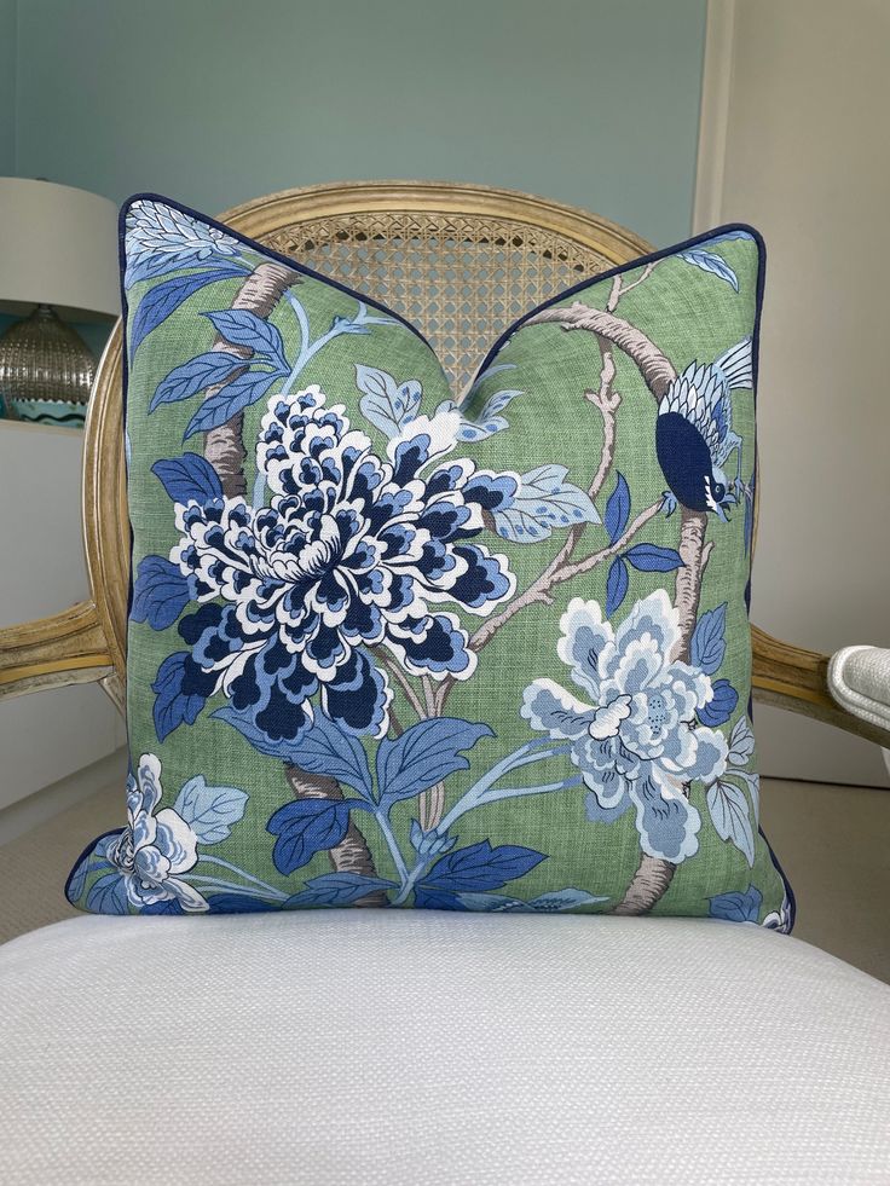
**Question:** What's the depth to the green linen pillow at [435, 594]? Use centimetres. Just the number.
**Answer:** 93.5

